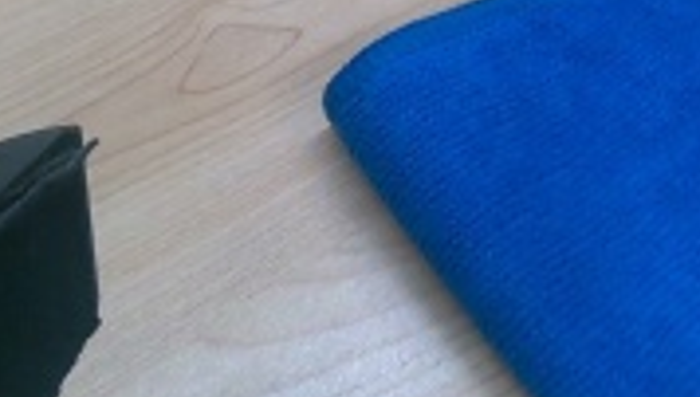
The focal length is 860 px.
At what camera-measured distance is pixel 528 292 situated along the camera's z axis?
16.4 centimetres

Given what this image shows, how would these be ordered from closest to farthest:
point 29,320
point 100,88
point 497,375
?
point 29,320 < point 497,375 < point 100,88

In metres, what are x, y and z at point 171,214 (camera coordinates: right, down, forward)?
(-0.037, 0.003, 0.177)

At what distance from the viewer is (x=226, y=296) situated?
0.559 ft

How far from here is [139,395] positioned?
16.2cm

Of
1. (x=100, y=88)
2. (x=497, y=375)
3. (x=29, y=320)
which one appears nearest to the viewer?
(x=29, y=320)

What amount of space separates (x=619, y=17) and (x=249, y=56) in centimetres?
8.7

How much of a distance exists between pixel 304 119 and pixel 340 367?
2.16 inches

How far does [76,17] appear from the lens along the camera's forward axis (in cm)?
19.6

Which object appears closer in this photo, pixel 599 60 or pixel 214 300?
pixel 214 300

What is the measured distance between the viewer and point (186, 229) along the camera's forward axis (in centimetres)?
17.6

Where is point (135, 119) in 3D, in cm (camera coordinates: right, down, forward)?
(-4.6, -1.7, 18.6)

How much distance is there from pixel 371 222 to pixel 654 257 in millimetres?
58

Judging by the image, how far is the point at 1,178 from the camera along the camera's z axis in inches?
3.22

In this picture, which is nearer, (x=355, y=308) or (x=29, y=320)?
(x=29, y=320)

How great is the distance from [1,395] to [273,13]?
0.137 metres

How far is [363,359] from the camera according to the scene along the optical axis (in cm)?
16.7

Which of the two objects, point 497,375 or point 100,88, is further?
point 100,88

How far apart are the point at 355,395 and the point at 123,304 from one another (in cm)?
4.8

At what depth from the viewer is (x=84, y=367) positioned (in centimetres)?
16.3

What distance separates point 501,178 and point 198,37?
0.254 feet

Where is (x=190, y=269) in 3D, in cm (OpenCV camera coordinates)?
(-3.2, 1.4, 17.2)

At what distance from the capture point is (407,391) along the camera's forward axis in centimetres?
16.5
